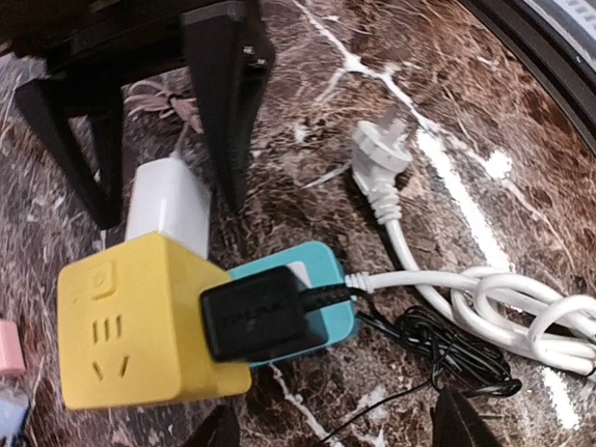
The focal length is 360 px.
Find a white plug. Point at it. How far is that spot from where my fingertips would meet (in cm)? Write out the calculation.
Where the fingertips would meet: pixel (319, 420), depth: about 9.2 cm
White plug: pixel (380, 158), depth: about 17.3 cm
Ahead = object depth - fingertip depth = 17.3 - 9.2 = 8.1 cm
Right of the fingertips: about 3.2 cm
Down from the fingertips: about -9.1 cm
Total distance = sqrt(ahead^2 + right^2 + down^2) = sqrt(8.1^2 + 3.2^2 + (-9.1)^2) = 12.6 cm
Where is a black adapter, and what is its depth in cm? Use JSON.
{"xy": [259, 318], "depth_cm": 11.2}
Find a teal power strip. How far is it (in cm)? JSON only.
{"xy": [321, 267], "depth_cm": 16.3}
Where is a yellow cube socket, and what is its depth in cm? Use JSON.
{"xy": [134, 348], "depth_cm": 10.3}
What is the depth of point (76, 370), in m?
0.106
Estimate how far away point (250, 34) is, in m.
0.118
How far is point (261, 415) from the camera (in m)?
0.176
